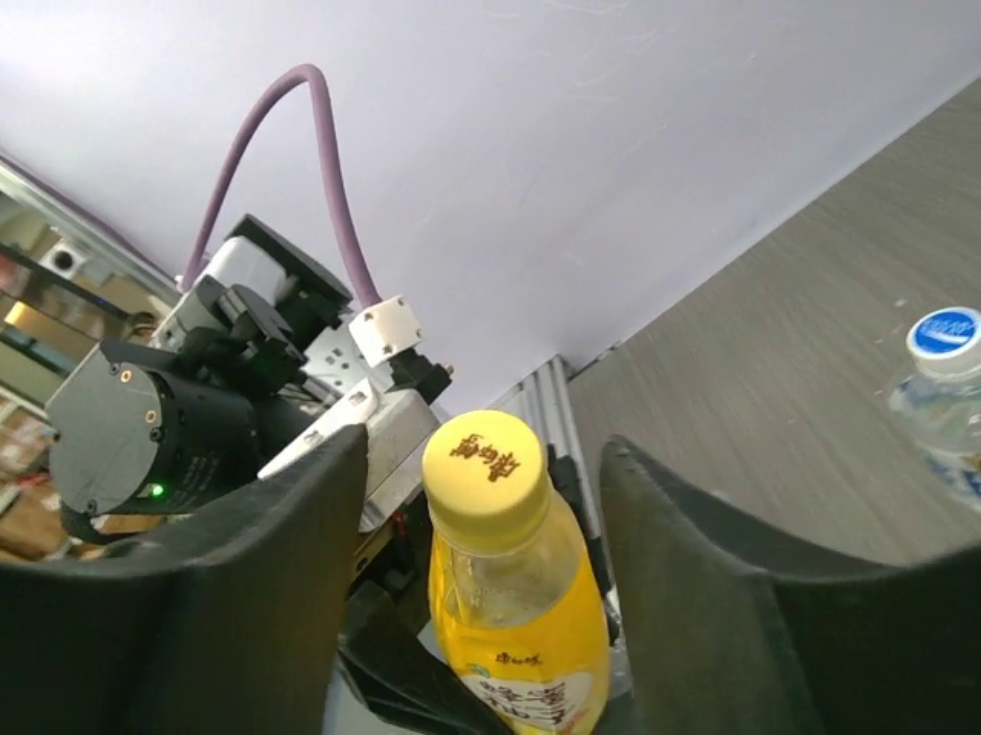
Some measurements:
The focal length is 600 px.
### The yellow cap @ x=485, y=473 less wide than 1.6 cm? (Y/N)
N

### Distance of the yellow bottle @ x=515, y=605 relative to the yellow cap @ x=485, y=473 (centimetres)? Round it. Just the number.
4

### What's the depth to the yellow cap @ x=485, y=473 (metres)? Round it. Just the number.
0.14

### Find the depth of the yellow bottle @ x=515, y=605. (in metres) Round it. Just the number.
0.16

